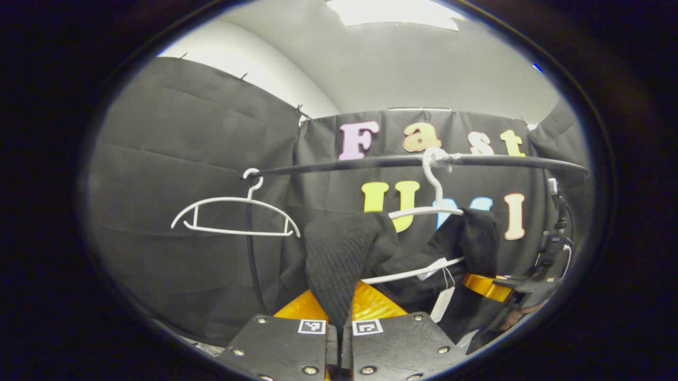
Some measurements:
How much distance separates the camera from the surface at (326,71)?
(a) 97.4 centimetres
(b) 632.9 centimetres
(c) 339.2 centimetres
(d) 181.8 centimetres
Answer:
d
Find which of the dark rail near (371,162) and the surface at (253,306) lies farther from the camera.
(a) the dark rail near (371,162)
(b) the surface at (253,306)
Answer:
b
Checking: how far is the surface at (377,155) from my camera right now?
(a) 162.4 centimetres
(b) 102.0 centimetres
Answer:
b
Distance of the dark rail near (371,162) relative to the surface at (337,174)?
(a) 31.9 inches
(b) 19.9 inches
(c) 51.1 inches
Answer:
a
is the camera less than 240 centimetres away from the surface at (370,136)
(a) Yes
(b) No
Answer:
a
